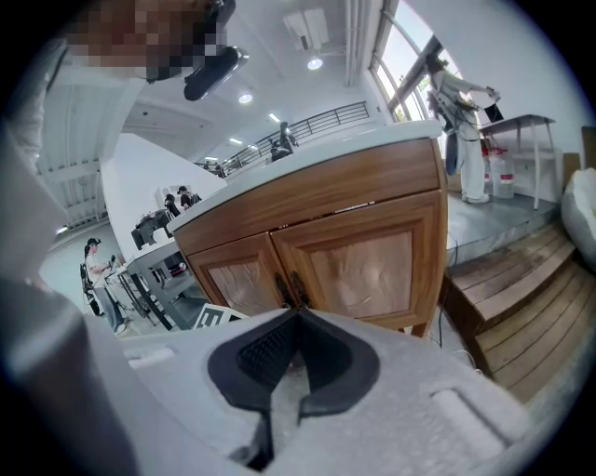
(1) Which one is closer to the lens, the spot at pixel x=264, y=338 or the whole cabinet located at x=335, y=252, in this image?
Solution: spot at pixel x=264, y=338
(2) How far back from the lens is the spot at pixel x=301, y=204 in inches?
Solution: 8.3
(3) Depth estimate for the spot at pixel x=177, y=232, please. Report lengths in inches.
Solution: 11.9
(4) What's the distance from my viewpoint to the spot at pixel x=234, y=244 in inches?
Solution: 10.5
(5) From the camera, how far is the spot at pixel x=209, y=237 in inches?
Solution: 10.9
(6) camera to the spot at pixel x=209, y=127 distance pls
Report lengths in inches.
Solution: 161.3
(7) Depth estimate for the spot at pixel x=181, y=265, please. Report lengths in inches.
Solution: 71.3
